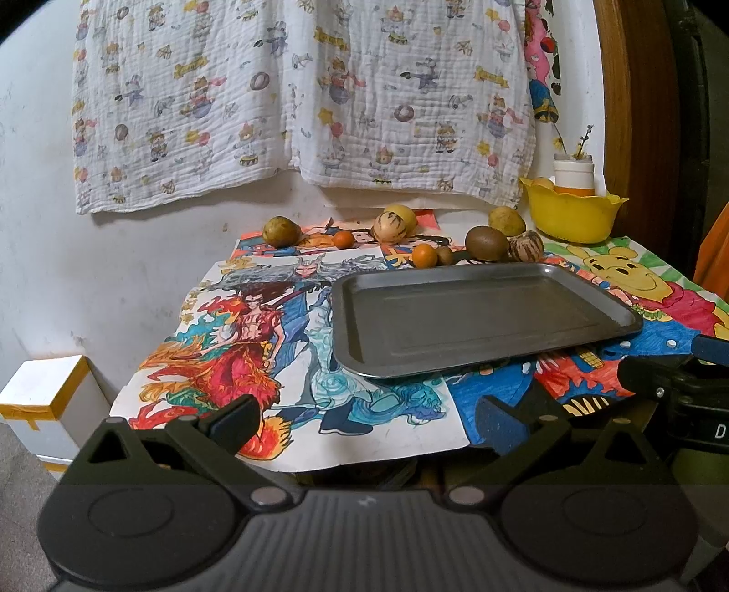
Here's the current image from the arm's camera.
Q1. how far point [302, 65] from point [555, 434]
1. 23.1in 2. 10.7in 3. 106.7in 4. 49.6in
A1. 1.

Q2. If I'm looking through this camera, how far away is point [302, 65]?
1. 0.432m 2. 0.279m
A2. 1.

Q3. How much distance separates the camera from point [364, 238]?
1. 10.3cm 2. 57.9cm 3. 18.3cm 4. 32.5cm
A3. 2.

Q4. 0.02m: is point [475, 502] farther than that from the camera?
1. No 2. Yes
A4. 2.

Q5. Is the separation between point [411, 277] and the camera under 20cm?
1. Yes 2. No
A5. 2.

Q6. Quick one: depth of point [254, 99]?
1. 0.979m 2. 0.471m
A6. 2.

